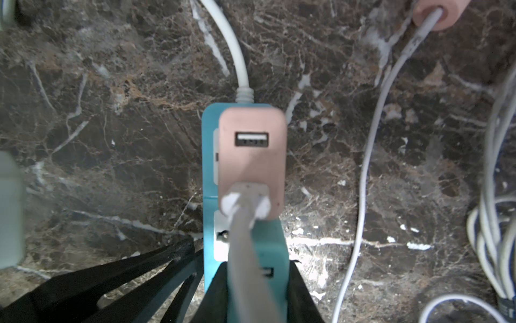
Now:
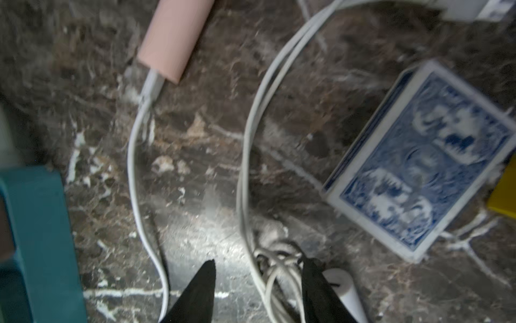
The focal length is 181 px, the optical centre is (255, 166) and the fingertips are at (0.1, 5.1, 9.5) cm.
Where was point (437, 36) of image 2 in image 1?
out of view
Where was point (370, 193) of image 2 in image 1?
out of view
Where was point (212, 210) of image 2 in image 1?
[432, 161]
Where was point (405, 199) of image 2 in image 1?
out of view
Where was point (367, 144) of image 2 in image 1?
out of view
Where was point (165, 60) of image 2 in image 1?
out of view
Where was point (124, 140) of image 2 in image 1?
[354, 84]
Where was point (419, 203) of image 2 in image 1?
out of view
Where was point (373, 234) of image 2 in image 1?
out of view
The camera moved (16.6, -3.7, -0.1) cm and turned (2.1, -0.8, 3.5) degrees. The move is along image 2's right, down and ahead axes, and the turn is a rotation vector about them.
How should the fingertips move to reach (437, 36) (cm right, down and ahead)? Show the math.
Same point in image 1: out of view, so can't triangulate
Depth ≈ 11.2 cm
Right of the camera ≈ 11.3 cm
Down from the camera ≈ -7.5 cm
From the fingertips = (right, down, depth) - fingertips = (11.3, -7.5, 11.2) - (0.1, 5.1, 9.5) = (11.2, -12.6, 1.7) cm
Between the fingers? no
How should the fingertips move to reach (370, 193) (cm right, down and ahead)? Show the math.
Same point in image 1: out of view, so can't triangulate
Depth ≈ 10.7 cm
Right of the camera = (x - centre x) * depth / focal length = (370 - 255) * 10.7 / 181 = 6.8 cm
Down from the camera = (y - centre y) * depth / focal length = (193 - 166) * 10.7 / 181 = 1.6 cm
From the fingertips = (right, down, depth) - fingertips = (6.8, 1.6, 10.7) - (0.1, 5.1, 9.5) = (6.7, -3.5, 1.2) cm
Between the fingers? no
